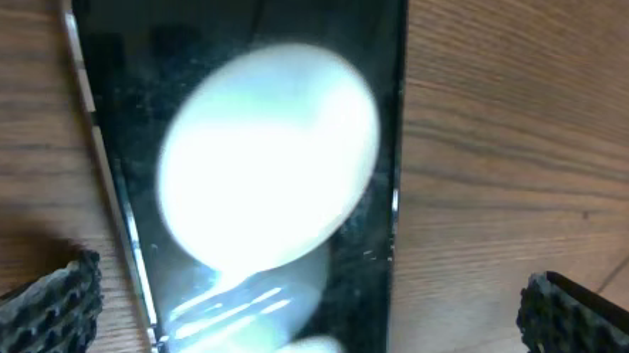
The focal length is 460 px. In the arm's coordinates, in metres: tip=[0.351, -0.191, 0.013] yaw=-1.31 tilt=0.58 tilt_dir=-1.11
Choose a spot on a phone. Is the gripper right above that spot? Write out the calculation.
Phone: at (234, 36)
Where the gripper would land: (261, 236)
Gap right in the image ≈ -0.004 m
Gap up in the image ≈ 0.050 m
Image right, in the arm's axes = (cos(yaw), sin(yaw)) = (cos(-1.31), sin(-1.31)) = (0.258, -0.966)
Image up, in the arm's axes = (-sin(yaw), cos(yaw)) = (0.966, 0.258)
Move = gap right × image right + gap up × image up = -0.004 × (0.258, -0.966) + 0.050 × (0.966, 0.258) = (0.047, 0.017) m
Goal = tip + move = (0.351, -0.191) + (0.047, 0.017) = (0.398, -0.174) m
Length of the move = √(0.047² + 0.017²) = 0.050 m
Lined up (within 0.02 m)? 0.050 ≥ 0.02, so no
